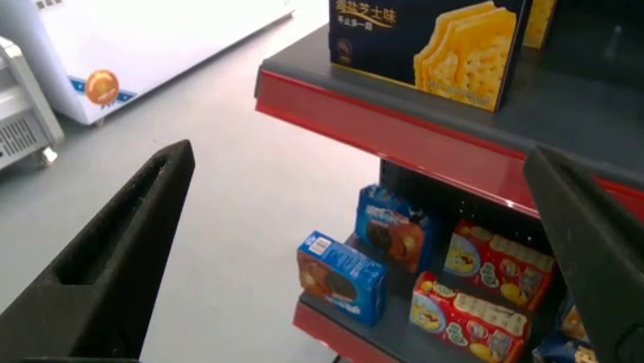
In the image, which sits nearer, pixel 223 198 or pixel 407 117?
pixel 407 117

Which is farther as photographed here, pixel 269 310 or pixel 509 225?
pixel 269 310

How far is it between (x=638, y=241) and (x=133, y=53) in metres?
2.058

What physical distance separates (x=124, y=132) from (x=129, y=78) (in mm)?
265

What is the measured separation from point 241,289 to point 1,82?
112.4cm

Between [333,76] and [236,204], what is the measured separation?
112.2 cm

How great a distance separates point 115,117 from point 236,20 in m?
0.846

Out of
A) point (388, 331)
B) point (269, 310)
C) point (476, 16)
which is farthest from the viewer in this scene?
point (269, 310)

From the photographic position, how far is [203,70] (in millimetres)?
2150

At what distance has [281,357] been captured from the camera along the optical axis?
1.032 metres

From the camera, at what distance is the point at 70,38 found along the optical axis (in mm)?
1618

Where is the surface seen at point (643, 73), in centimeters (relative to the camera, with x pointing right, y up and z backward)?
(27.7, 9.3, -36.0)

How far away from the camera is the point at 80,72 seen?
1.689 metres

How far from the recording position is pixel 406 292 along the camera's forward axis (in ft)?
2.153

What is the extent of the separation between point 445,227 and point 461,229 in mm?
40

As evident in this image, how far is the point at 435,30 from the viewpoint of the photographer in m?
0.312

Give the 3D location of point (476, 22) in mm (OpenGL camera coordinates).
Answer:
(108, 110, -292)

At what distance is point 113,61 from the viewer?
5.881 feet

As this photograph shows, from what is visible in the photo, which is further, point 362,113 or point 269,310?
point 269,310

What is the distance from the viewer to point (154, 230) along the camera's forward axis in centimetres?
10.1

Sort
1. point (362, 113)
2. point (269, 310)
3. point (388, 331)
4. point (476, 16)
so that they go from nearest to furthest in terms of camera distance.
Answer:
point (476, 16) < point (362, 113) < point (388, 331) < point (269, 310)

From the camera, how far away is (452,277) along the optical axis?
0.667 metres

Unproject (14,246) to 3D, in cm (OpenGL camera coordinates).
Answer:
(-95.8, -20.4, -132.5)
